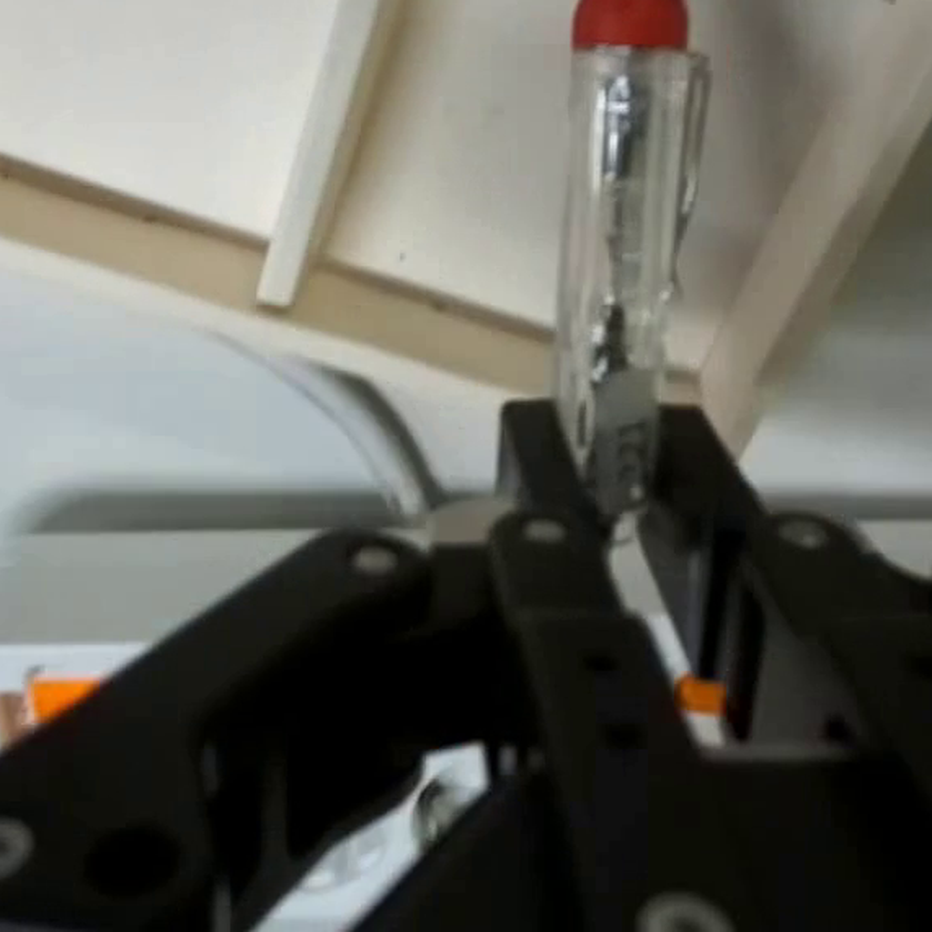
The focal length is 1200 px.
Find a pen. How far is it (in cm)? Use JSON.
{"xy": [621, 183], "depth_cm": 15.6}
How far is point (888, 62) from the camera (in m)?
0.212
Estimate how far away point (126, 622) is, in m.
0.224
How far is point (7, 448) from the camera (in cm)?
26.2
